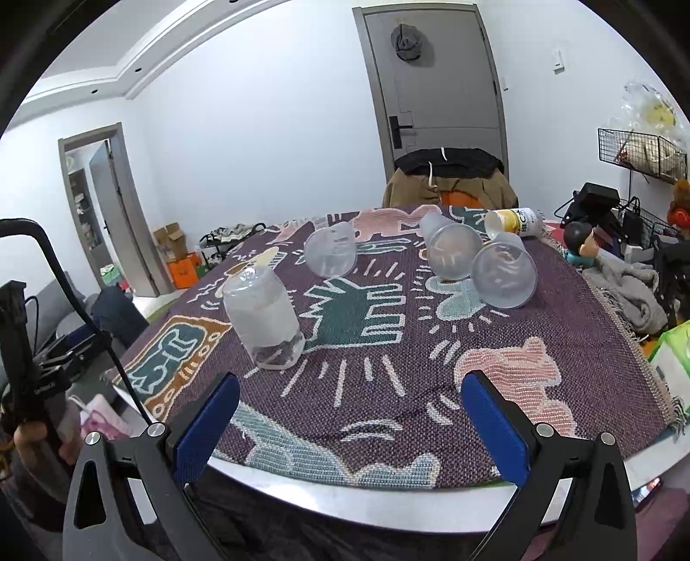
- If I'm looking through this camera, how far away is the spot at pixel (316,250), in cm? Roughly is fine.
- About 44 cm.
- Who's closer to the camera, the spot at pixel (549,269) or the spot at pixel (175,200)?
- The spot at pixel (549,269).
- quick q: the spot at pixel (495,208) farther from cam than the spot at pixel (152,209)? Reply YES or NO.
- NO.
